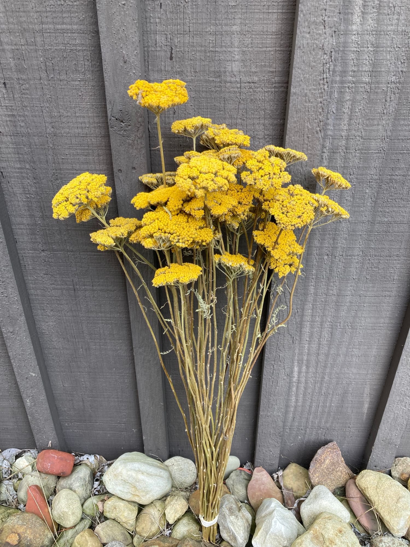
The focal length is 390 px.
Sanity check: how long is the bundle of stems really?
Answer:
57.0 cm or so.
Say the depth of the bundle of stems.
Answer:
49.3 cm from the camera.
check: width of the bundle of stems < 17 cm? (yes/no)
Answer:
no
